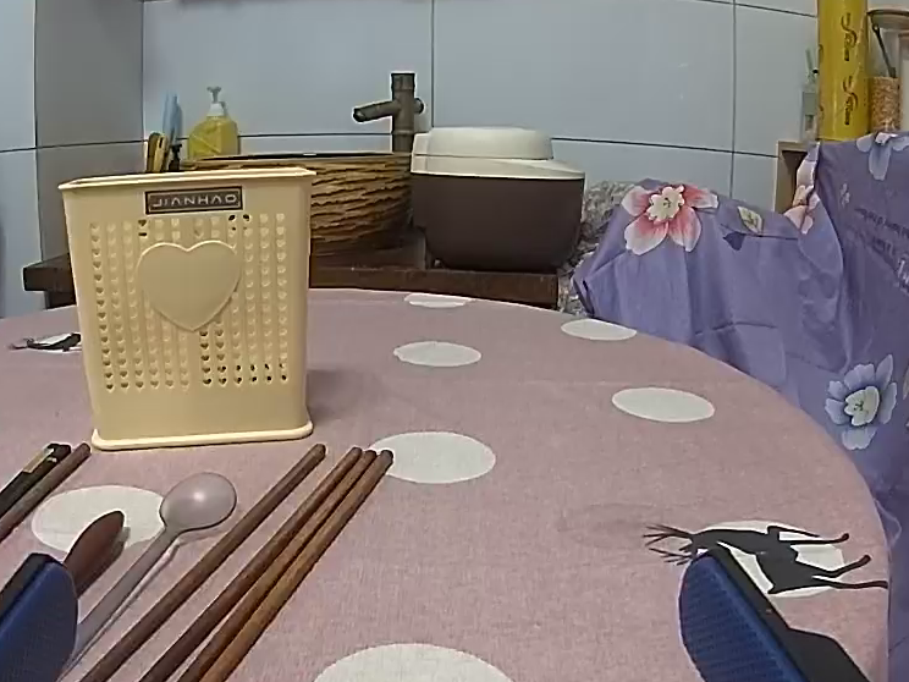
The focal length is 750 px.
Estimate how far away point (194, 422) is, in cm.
42.8
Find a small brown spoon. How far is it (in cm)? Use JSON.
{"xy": [97, 542], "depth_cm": 29.9}
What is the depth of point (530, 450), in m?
0.424
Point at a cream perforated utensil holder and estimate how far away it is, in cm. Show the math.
Pixel: (193, 307)
Edges: (78, 315), (305, 301)
Size in the image = √((305 − 78)² + (315 − 301)²) = 227 px
True size ≈ 12.9 cm
Depth = focal length × true size / size in the image = 750 × 12.9 / 227 = 42.6 cm
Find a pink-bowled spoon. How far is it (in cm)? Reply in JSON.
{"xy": [163, 545], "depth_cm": 31.0}
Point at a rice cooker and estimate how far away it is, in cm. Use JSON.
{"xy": [490, 207], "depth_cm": 92.8}
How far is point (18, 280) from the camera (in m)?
1.144
